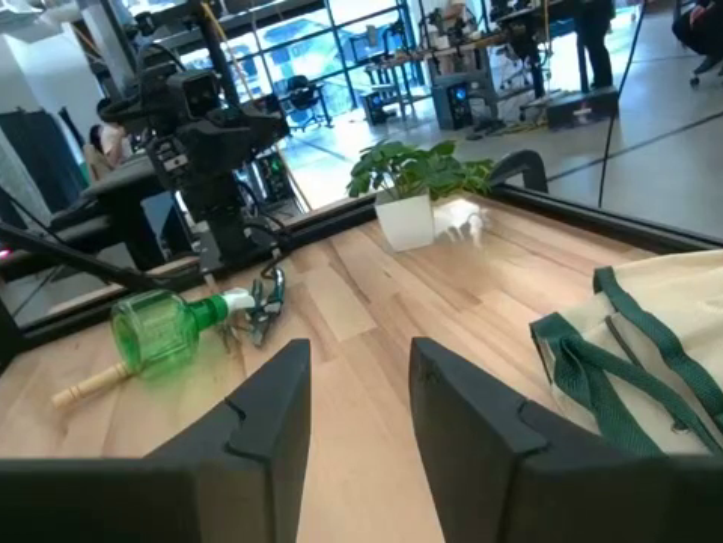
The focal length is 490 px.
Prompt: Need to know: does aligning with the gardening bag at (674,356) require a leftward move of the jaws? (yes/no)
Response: No.

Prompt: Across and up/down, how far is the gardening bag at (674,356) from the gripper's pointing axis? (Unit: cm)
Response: It's 16.3 centimeters to the right and 6.5 centimeters down.

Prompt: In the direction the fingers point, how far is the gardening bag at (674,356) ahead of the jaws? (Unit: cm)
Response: It's 11.2 centimeters.

